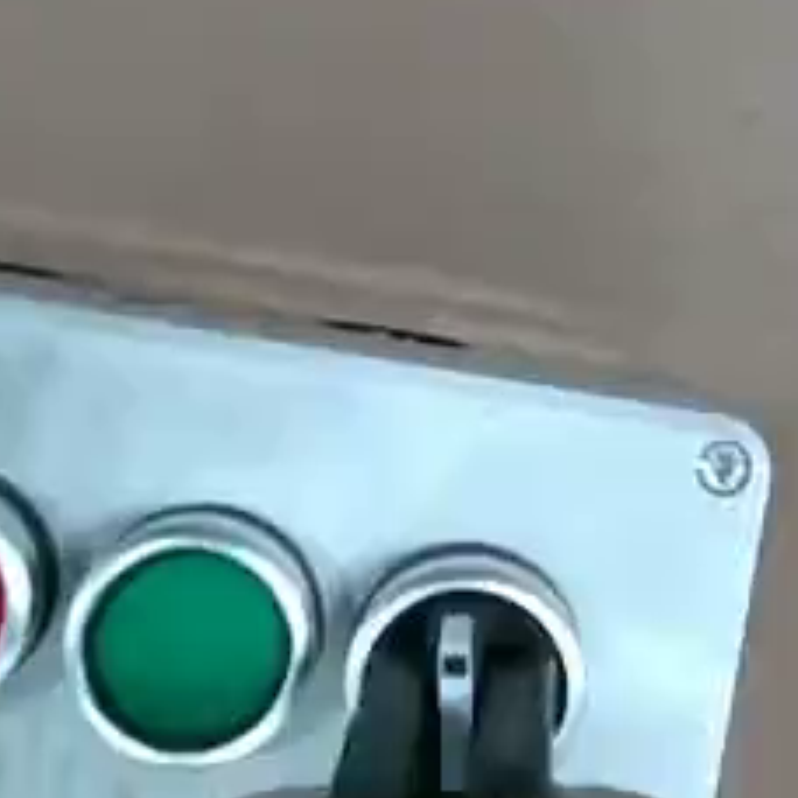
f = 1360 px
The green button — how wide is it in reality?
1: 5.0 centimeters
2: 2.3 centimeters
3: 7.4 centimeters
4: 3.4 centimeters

2

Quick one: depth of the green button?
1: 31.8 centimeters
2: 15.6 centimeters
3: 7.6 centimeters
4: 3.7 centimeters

2

